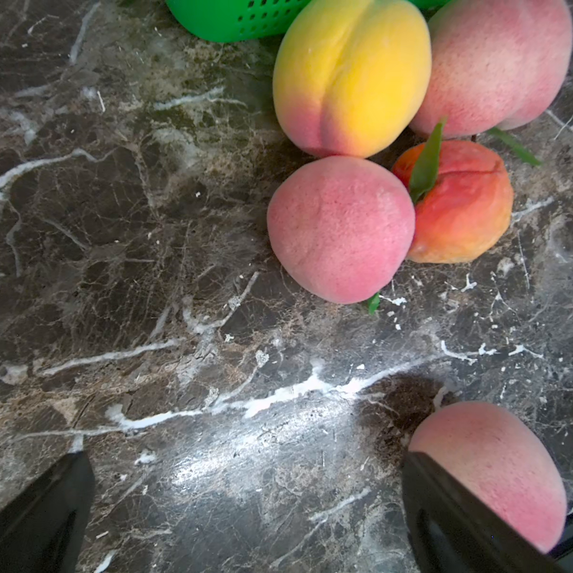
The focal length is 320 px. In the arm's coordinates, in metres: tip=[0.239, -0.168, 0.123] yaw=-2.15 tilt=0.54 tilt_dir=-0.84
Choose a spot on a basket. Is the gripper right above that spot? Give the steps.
Basket: pixel (217, 20)
Going straight down, the gripper lands at: (217, 377)
Offset right in the picture: about -0.003 m
Offset up in the picture: about 0.196 m
Picture right, in the arm's axes = (cos(yaw), sin(yaw)) = (cos(-2.15), sin(-2.15)) = (-0.547, -0.837)
Picture up, in the arm's axes = (-sin(yaw), cos(yaw)) = (0.837, -0.547)
Move = offset right * picture right + offset up * picture up = -0.003 * (-0.547, -0.837) + 0.196 * (0.837, -0.547) = (0.166, -0.105) m
Target = tip + move = (0.239, -0.168) + (0.166, -0.105) = (0.405, -0.273) m
Distance to move = sqrt(0.166^2 + (-0.105)^2) = 0.196 m
Lined up (within 0.02 m)? 0.196 >= 0.02, so no
